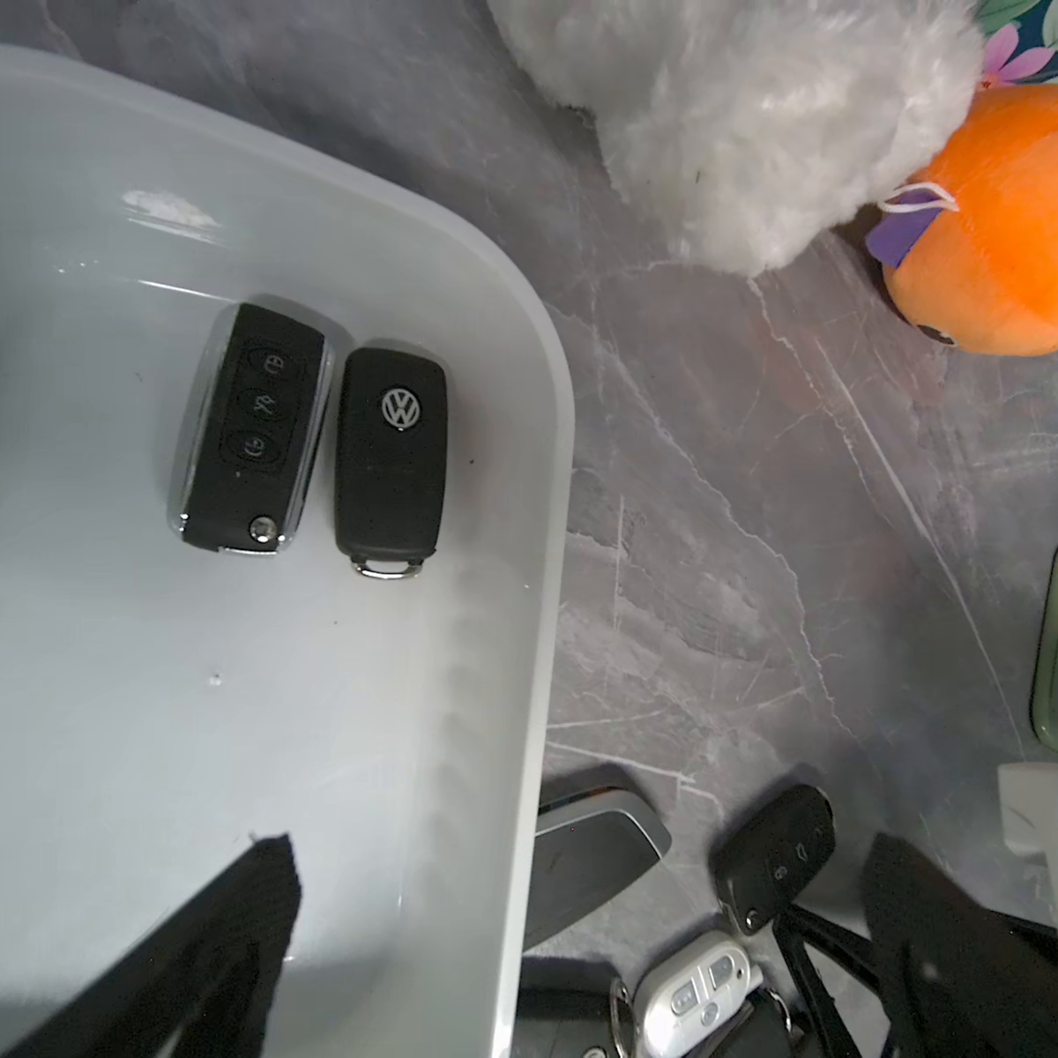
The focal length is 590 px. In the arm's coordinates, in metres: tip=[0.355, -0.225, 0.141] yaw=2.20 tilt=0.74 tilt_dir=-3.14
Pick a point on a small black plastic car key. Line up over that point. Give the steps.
Small black plastic car key: pixel (252, 457)
Spot straight below the gripper: (426, 727)
Offset right in the image ≈ -0.055 m
Offset up in the image ≈ 0.079 m
Image right, in the arm's axes = (cos(yaw), sin(yaw)) = (cos(2.20), sin(2.20)) = (-0.589, 0.808)
Image up, in the arm's axes = (-sin(yaw), cos(yaw)) = (-0.808, -0.589)
Move = offset right × image right + offset up × image up = -0.055 × (-0.589, 0.808) + 0.079 × (-0.808, -0.589) = (-0.031, -0.091) m
Goal = tip + move = (0.355, -0.225) + (-0.031, -0.091) = (0.324, -0.316) m
Length of the move = √((-0.031)² + (-0.091)²) = 0.096 m
Lined up already (within 0.02 m)? 0.096 ≥ 0.02, so no
